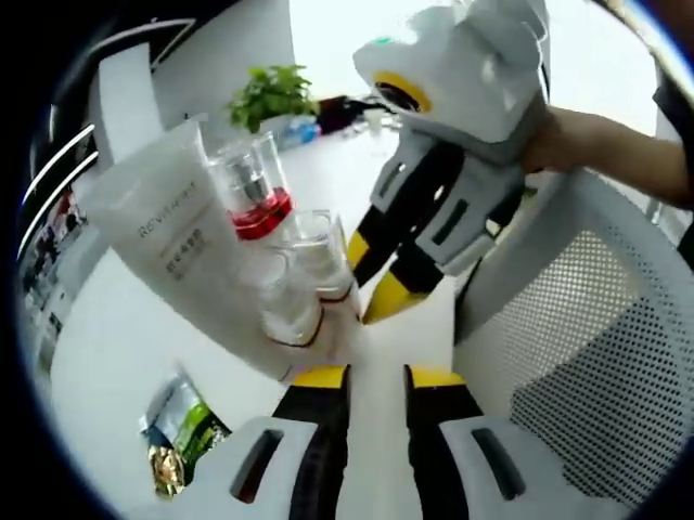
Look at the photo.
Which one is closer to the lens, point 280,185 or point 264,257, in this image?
point 264,257
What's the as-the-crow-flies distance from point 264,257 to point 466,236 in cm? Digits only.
9.4
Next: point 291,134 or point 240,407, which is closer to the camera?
point 240,407
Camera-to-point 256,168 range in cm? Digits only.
10.1
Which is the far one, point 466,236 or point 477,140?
point 466,236
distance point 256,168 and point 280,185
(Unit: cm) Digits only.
2.1
